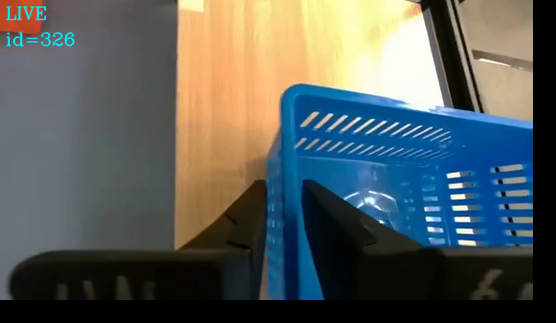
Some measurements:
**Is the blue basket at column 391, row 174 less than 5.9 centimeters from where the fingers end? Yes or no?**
No

